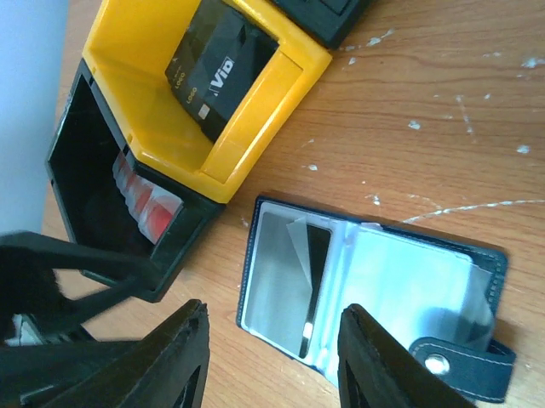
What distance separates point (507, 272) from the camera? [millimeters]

154

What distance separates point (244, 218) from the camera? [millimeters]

263

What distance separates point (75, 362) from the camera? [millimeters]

122

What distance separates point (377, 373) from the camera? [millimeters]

61

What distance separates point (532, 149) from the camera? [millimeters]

150

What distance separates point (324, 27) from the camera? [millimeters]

175

